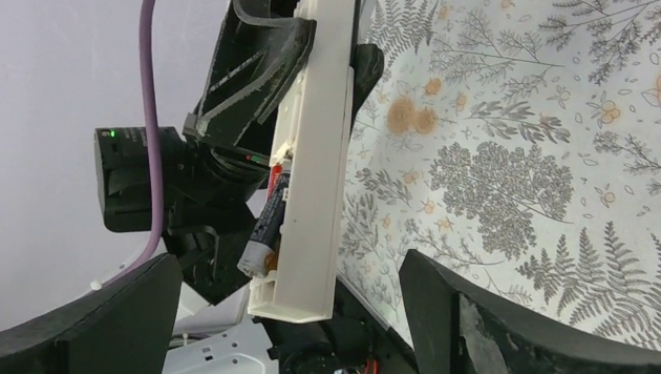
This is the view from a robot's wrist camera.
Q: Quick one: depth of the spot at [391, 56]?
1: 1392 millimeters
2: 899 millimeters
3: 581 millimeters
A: 3: 581 millimeters
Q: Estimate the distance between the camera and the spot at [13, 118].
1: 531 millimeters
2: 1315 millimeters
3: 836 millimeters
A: 1: 531 millimeters
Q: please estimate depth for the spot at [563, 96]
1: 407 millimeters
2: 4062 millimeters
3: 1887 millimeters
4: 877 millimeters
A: 1: 407 millimeters
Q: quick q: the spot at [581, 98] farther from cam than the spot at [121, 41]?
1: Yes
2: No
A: 2: No
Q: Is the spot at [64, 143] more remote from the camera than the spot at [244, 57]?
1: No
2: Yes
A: 2: Yes
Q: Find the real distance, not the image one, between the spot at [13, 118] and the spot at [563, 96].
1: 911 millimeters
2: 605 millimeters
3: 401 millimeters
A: 2: 605 millimeters
